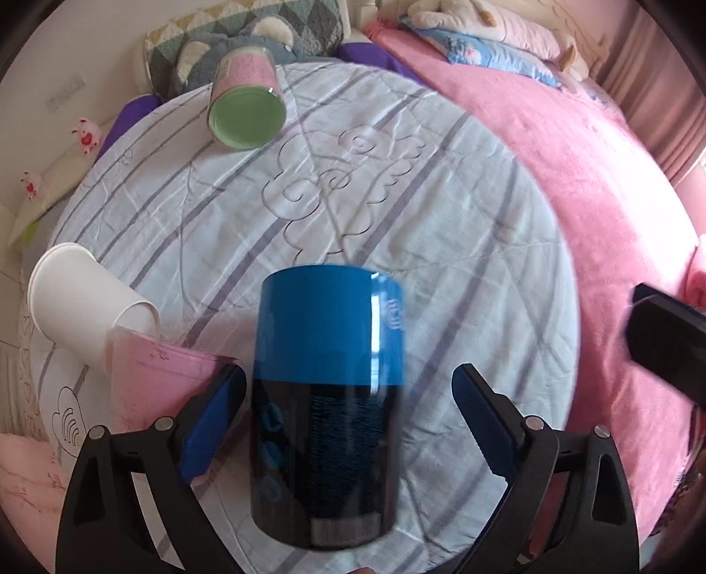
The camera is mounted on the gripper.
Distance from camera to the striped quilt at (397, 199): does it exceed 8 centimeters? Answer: Yes.
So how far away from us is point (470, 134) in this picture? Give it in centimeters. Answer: It's 22.0 centimeters away.
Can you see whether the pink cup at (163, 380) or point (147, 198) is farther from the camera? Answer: Looks like point (147, 198).
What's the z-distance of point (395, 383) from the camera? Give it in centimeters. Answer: 9.7 centimeters from the camera.
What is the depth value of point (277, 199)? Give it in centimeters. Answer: About 18.4 centimeters from the camera.
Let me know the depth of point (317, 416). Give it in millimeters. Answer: Around 82 millimeters.
